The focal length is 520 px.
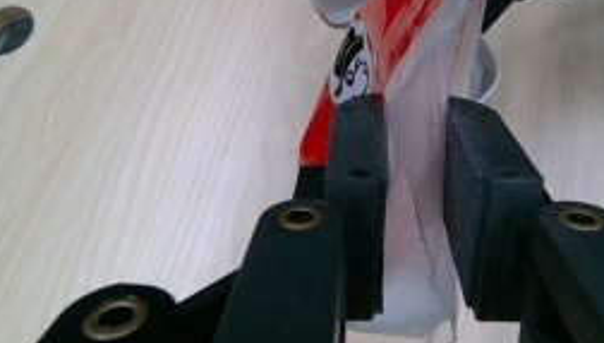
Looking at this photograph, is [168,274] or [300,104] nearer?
[168,274]

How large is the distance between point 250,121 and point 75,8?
0.639 feet

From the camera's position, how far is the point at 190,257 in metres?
0.377

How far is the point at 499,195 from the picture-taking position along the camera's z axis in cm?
7.9

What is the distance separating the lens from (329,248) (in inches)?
2.84

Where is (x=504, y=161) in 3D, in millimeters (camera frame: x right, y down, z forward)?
(34, -2, 83)

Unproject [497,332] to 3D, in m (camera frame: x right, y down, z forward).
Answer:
(0.126, 0.103, 0.326)

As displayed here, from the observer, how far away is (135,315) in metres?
0.067

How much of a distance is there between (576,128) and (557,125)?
0.014m

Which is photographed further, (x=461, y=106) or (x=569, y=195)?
(x=569, y=195)

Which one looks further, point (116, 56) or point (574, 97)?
point (116, 56)

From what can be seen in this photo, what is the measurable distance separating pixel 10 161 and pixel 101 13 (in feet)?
0.462

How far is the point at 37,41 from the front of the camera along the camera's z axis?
0.462 m

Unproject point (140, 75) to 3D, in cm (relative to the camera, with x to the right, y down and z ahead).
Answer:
(-12.7, -7.7, 43.4)

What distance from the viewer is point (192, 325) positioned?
2.90 inches

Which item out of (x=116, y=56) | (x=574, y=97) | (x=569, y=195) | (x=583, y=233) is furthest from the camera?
(x=116, y=56)

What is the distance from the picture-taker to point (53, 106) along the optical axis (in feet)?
1.434

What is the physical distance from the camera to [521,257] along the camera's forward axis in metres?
0.082

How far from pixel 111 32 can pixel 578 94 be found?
0.381 m

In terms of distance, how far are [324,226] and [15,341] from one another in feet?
1.215

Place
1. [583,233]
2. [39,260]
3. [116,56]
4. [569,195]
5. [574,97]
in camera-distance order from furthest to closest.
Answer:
[116,56]
[39,260]
[574,97]
[569,195]
[583,233]

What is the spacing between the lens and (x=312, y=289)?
65 millimetres

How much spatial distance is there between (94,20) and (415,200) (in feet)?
1.396
